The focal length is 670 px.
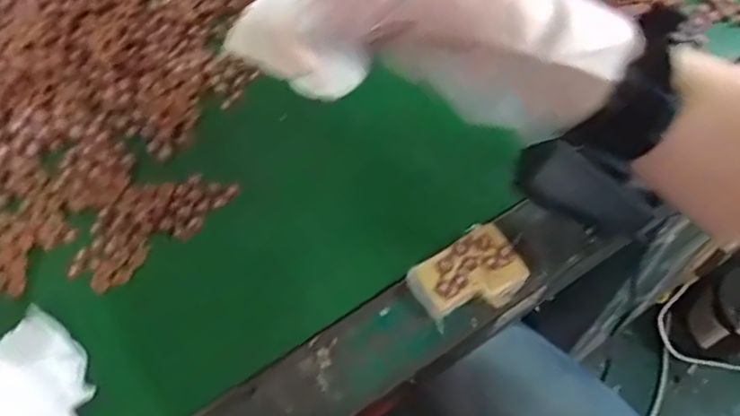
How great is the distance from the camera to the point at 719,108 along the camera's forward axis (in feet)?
1.078

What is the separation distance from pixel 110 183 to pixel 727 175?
363 mm

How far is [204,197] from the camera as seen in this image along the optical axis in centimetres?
42.6

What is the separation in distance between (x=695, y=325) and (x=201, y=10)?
0.921 metres

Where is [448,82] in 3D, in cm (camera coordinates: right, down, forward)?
(3.9, -6.2, 32.8)

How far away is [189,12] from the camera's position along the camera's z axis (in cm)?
48.7

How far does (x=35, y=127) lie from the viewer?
443mm

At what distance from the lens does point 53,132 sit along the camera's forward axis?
0.447 m

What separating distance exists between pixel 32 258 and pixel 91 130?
0.313 feet

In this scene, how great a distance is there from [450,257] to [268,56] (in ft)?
0.490

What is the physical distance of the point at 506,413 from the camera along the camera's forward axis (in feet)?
1.806

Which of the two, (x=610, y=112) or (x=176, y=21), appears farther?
(x=176, y=21)

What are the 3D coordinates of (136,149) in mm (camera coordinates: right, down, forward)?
(-158, -40, 449)

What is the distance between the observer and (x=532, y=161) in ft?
1.121

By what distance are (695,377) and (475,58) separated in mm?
995

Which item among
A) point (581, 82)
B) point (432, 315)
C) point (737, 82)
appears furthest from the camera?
point (432, 315)

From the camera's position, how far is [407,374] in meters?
0.364

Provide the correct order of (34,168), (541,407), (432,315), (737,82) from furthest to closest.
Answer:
(541,407) > (34,168) > (432,315) > (737,82)

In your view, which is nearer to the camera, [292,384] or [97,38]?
[292,384]

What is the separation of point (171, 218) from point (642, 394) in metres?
0.914

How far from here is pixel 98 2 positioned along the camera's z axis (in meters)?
0.492

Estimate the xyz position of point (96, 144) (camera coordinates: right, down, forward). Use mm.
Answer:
(-181, -42, 441)

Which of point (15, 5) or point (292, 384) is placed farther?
point (15, 5)
